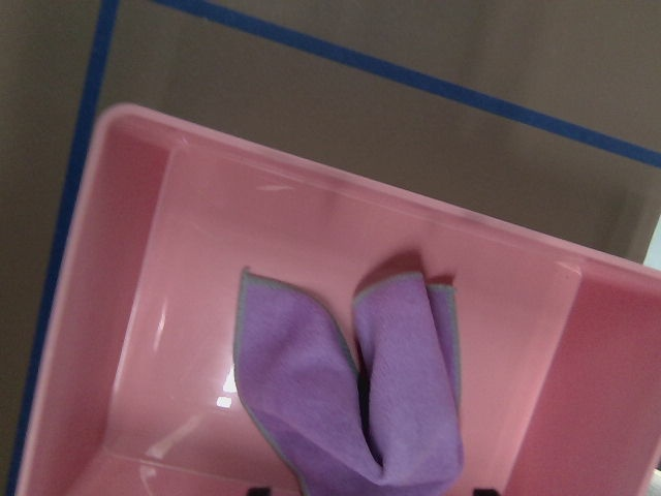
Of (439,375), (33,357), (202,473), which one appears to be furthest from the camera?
(202,473)

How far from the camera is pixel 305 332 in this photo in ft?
1.031

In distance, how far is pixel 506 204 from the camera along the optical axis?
1.107ft

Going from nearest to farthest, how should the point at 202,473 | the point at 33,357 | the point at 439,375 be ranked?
the point at 439,375
the point at 33,357
the point at 202,473

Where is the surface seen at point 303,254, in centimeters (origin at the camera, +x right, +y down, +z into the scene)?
(-2.0, 0.6, 32.7)

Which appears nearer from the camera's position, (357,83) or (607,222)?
(357,83)

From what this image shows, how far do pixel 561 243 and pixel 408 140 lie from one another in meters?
0.128

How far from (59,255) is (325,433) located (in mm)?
207

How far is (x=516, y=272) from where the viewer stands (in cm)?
34.3

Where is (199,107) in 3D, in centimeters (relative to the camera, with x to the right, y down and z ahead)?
(-8.5, -8.9, 30.7)

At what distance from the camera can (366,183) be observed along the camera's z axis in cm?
22.4

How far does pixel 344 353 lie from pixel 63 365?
163mm

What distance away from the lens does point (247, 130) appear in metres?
0.312

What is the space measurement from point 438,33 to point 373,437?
262 mm

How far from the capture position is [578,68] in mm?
327

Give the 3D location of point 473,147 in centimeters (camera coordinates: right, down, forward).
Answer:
(9.8, -6.8, 32.9)

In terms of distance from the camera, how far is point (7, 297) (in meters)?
0.313

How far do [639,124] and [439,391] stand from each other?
0.236 meters

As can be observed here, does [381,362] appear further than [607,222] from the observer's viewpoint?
No

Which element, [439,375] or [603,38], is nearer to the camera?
[439,375]

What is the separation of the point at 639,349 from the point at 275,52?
291mm

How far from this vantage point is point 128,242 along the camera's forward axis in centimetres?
27.5

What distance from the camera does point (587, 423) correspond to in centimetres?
31.2
